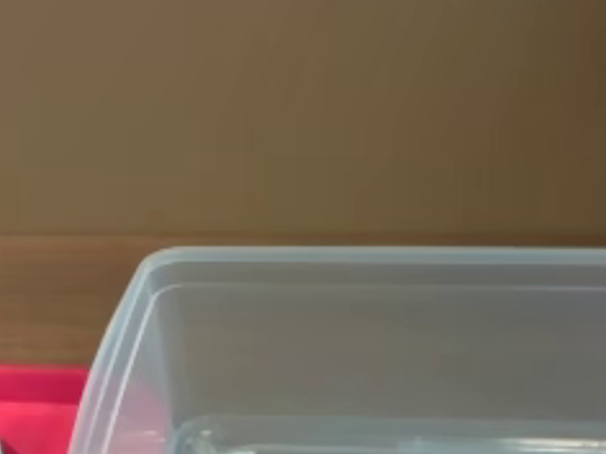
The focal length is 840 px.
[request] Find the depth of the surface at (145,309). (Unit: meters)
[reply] Approx. 0.315 meters.
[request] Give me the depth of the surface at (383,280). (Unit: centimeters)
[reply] Approx. 35.8 centimeters.
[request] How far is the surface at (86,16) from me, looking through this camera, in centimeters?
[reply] Approx. 55.7 centimeters.
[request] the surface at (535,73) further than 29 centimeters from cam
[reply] Yes.
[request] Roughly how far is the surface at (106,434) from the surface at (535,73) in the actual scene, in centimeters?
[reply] Approx. 42.8 centimeters.
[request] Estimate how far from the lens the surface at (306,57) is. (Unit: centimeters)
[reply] Approx. 57.1 centimeters.
